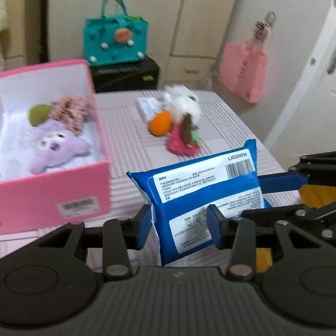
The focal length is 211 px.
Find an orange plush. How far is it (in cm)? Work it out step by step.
Location: (160, 123)
Endpoints: (149, 130), (171, 118)
Size in pixels = √((171 − 149)² + (130 − 118)²) = 25 px
True size ≈ 4.8 cm
Depth = focal length × true size / size in pixels = 211 × 4.8 / 25 = 40.5 cm
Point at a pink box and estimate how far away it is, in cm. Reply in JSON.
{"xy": [34, 166], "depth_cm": 26.2}
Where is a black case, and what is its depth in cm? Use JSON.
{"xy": [126, 73], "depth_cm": 89.5}
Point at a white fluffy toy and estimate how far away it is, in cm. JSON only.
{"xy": [183, 105], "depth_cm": 38.9}
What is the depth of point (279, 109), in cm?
91.4
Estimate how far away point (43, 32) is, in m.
0.894
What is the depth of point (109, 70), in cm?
85.6
